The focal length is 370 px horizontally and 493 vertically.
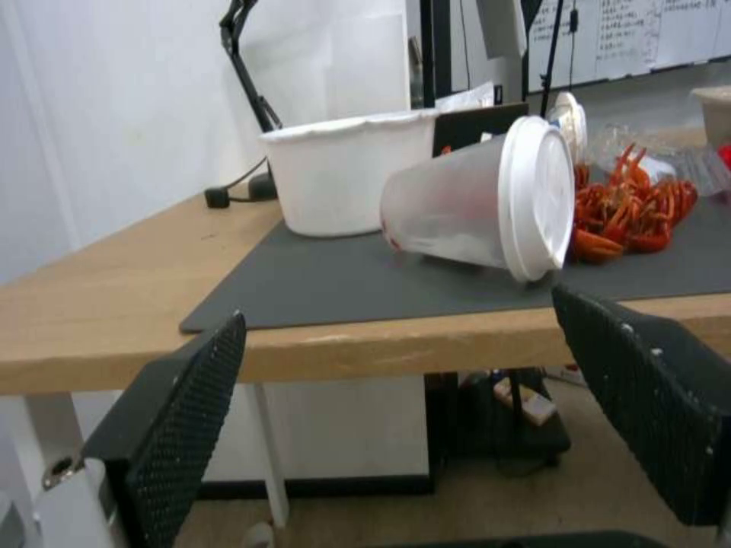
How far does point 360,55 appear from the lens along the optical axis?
76.4 cm

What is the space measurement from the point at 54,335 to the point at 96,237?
0.79 meters

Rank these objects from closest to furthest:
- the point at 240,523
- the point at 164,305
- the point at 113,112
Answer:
the point at 164,305 → the point at 113,112 → the point at 240,523

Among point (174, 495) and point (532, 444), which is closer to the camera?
point (174, 495)

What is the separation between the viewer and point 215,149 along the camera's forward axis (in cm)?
86.7

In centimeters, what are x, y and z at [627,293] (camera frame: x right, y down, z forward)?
(17.6, 0.8, 24.6)

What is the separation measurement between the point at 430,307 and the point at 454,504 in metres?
0.96

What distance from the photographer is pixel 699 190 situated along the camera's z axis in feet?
1.10

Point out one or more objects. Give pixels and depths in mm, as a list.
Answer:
- white-lidded cup (480,202): 255 mm

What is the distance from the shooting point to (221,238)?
49.3 cm

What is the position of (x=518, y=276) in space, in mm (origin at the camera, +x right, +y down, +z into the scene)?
(107, 0, 257)

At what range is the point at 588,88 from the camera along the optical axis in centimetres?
249.5

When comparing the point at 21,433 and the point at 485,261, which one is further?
the point at 21,433

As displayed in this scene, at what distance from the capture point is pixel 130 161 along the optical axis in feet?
2.94

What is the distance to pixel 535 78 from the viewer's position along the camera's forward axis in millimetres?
2388

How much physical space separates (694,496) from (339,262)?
0.30m

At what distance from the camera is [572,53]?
2.33 m

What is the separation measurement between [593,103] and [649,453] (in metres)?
3.02
